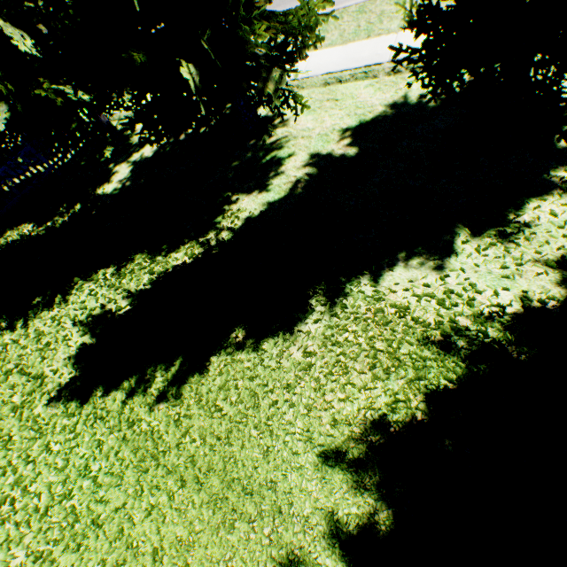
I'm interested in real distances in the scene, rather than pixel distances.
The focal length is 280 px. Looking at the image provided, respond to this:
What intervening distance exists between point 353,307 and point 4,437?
5.75 metres

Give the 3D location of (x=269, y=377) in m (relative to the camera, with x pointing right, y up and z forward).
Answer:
(-0.18, -1.21, 3.64)

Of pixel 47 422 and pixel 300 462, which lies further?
pixel 47 422

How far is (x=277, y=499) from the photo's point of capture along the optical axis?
2873 millimetres

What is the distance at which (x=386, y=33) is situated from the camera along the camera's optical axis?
7.02m

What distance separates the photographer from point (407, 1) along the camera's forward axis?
732 cm

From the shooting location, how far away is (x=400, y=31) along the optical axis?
22.5 ft

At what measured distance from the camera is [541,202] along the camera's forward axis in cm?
398

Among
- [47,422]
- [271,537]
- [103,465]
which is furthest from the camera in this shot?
[47,422]

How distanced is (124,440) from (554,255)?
6011 mm

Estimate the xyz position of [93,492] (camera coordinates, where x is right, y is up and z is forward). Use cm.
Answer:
(-235, -258, 351)

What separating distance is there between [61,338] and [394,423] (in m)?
5.75

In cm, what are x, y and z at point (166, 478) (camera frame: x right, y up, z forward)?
(-139, -232, 336)

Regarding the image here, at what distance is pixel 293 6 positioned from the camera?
389 inches

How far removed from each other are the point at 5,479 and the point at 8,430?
29.8 inches

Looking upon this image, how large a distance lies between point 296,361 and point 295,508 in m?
1.50

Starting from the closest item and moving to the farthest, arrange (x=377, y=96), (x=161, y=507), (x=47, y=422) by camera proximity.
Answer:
1. (x=161, y=507)
2. (x=47, y=422)
3. (x=377, y=96)

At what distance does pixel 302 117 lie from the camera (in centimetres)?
692

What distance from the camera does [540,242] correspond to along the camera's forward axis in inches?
146

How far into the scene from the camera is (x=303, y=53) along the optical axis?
17.4 ft

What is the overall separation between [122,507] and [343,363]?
120 inches

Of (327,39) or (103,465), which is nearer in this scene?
(103,465)

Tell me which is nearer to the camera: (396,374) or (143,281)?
(396,374)
